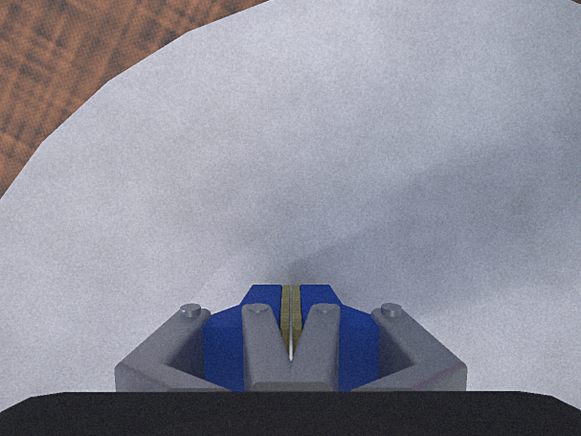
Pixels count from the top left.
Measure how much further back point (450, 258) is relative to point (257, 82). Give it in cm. 2.2
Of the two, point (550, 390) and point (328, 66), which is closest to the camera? point (328, 66)
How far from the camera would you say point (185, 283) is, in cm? 12.9
